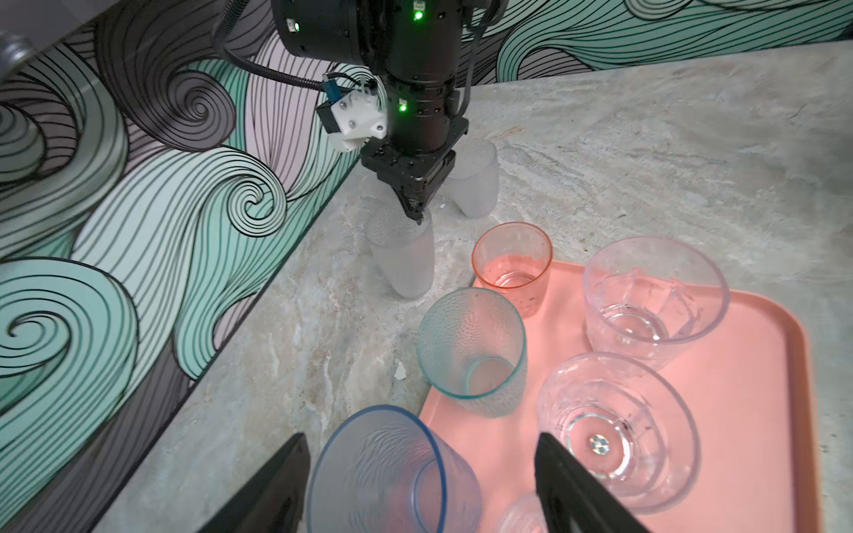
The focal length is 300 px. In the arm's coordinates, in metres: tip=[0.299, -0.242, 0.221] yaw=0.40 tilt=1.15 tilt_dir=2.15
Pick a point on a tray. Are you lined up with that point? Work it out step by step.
Tray: at (742, 378)
Where the gripper would land, going straight down: (515, 484)
Error right in the image ≈ 0.190 m
Error up in the image ≈ 0.063 m
Image right, in the arm's axes = (cos(yaw), sin(yaw)) = (cos(0.40), sin(0.40)) = (0.921, 0.389)
Image up, in the arm's axes = (-sin(yaw), cos(yaw)) = (-0.389, 0.921)
Move = error right * image right + error up * image up = 0.190 * (0.921, 0.389) + 0.063 * (-0.389, 0.921) = (0.150, 0.132) m
Goal = tip + move = (0.299, -0.242) + (0.150, 0.132) = (0.449, -0.110) m
Length of the move = sqrt(0.150^2 + 0.132^2) = 0.200 m
Lined up (within 0.02 m)? 0.200 >= 0.02, so no
